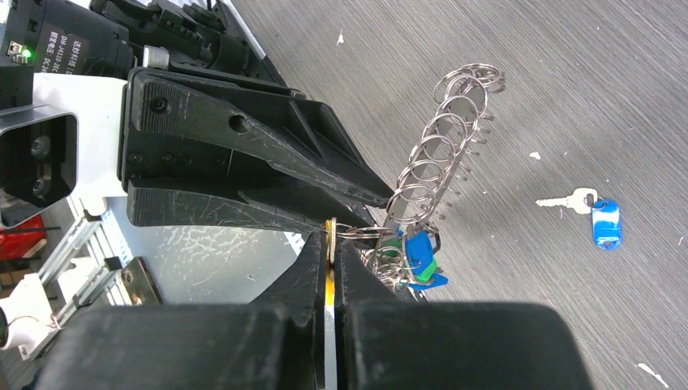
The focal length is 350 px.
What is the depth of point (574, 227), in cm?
35.3
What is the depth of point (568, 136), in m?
0.352
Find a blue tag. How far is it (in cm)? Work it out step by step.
Location: (605, 207)
Endpoints: (604, 199), (608, 250)
Size in the image = sqrt((608 - 604)^2 + (250 - 199)^2) = 51 px
Physical size ≈ 5.0 cm
Depth = focal length * physical size / size in the image = 350 * 5.0 / 51 = 34.3 cm
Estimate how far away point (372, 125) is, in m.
0.447
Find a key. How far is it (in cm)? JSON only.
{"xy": [574, 202], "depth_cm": 35.1}
